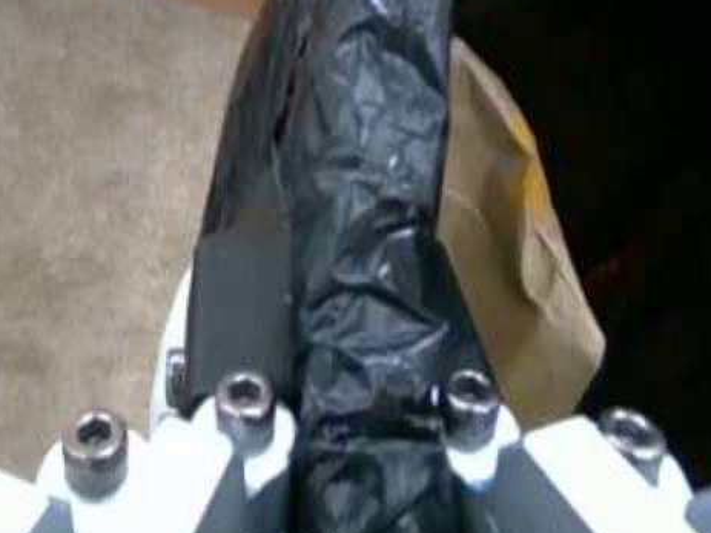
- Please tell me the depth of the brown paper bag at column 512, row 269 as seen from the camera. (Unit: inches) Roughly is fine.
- 8 in
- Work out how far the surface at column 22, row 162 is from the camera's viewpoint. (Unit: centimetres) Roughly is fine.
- 79 cm
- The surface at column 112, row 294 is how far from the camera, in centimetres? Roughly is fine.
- 74 cm
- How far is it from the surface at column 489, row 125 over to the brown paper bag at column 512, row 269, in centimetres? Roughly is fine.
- 3 cm
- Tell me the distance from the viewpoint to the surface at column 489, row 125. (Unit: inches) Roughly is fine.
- 8 in
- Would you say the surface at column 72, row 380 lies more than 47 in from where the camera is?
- nope
